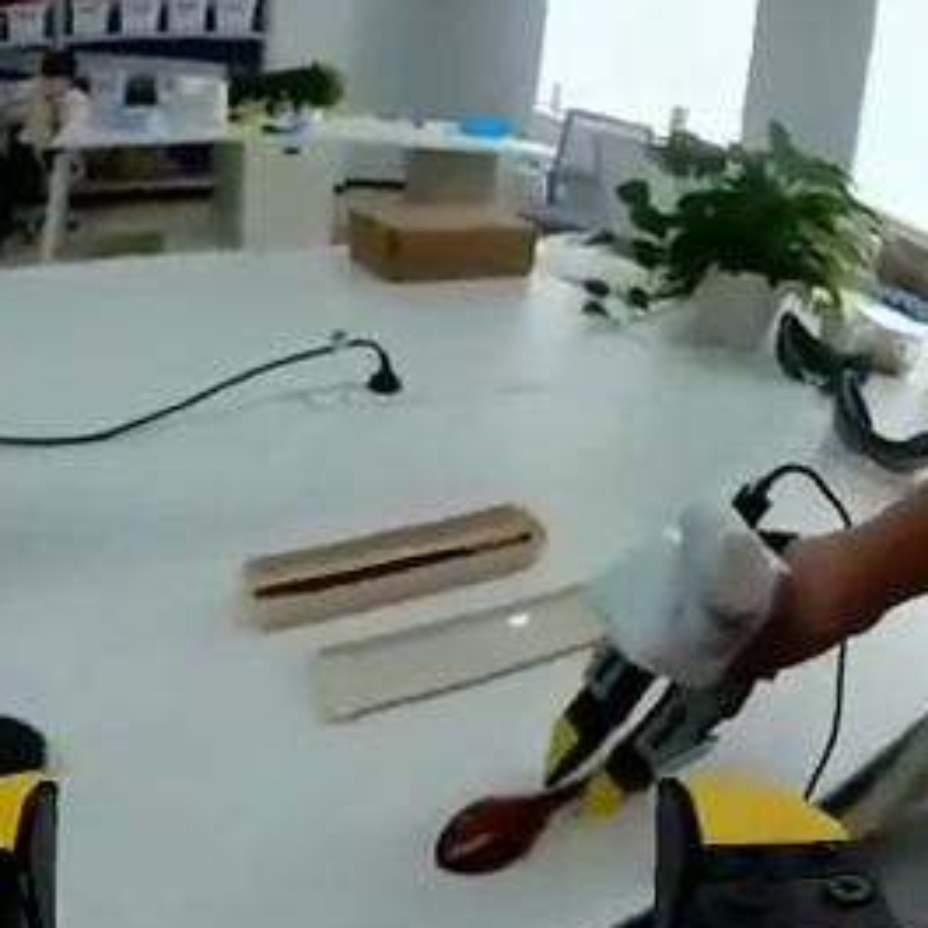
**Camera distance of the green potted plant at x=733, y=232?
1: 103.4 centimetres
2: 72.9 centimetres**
1

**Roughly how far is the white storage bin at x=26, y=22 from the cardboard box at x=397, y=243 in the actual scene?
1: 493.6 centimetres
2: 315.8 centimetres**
1

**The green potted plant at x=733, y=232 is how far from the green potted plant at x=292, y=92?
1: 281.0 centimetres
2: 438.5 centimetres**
1

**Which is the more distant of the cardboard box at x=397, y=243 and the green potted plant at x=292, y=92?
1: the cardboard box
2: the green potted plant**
2

